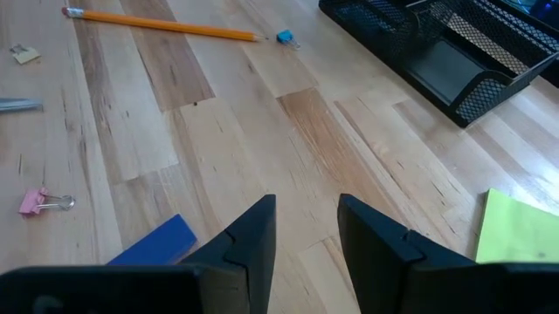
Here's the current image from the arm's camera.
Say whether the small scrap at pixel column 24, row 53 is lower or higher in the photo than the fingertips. Higher.
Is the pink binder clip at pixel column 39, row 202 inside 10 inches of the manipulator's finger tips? Yep.
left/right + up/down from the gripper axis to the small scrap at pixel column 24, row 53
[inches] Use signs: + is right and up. -8.8, 2.2
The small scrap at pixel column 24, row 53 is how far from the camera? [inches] 9.1
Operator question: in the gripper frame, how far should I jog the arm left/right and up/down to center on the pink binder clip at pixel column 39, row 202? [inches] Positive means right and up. -6.1, -1.0
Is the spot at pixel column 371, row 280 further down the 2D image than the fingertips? Yep.
